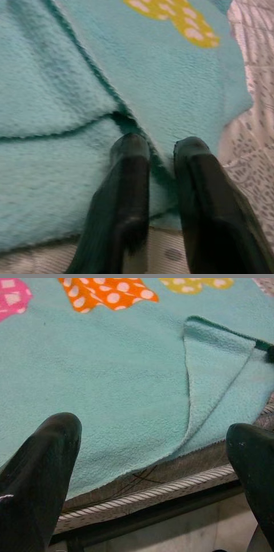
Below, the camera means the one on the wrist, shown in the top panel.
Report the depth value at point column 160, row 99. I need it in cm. 13.2cm.
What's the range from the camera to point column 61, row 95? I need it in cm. Around 9.8cm.
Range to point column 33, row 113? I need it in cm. Somewhere near 9.1cm.
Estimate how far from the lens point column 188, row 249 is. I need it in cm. Approximately 8.0cm.
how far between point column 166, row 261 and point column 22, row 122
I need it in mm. About 80mm apart.
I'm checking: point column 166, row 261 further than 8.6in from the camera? No
